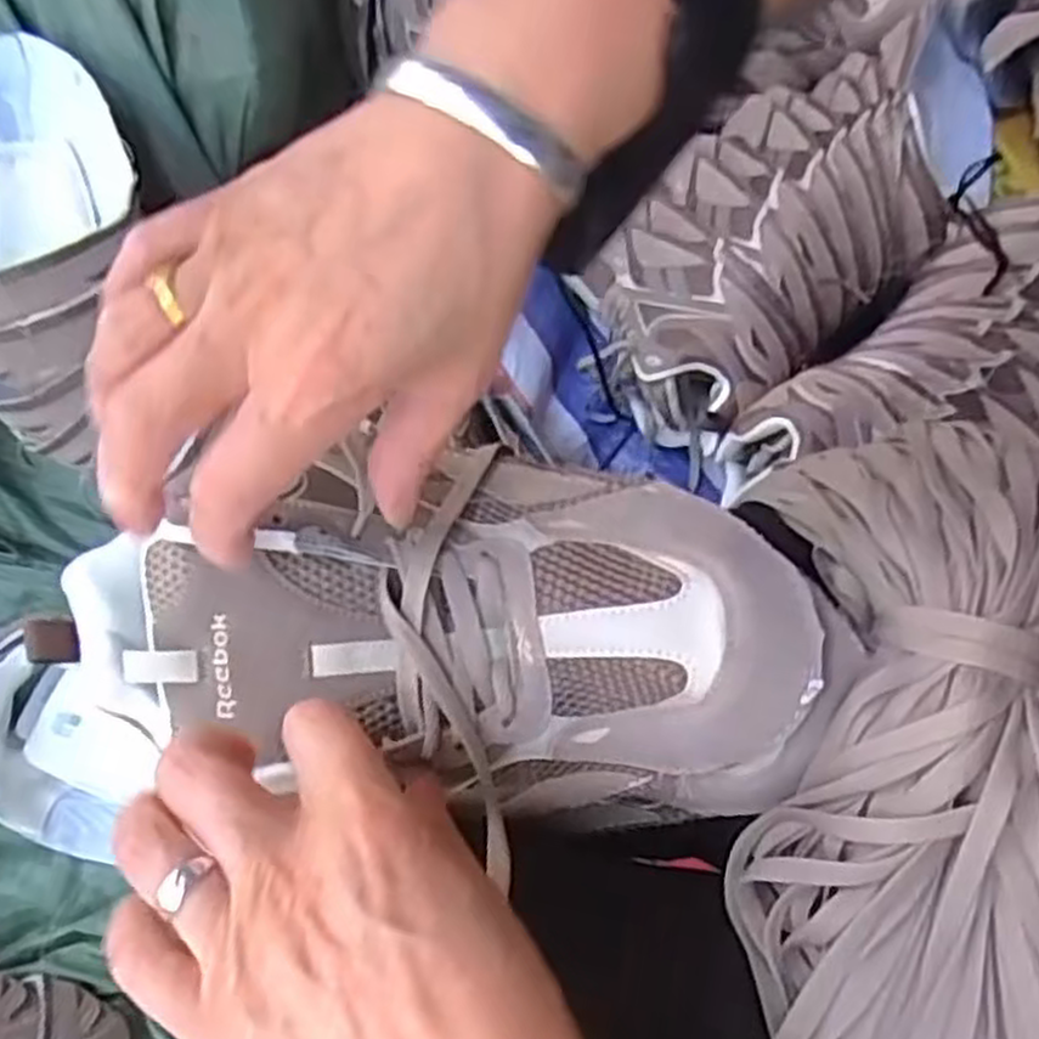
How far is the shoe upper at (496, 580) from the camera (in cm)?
31.8
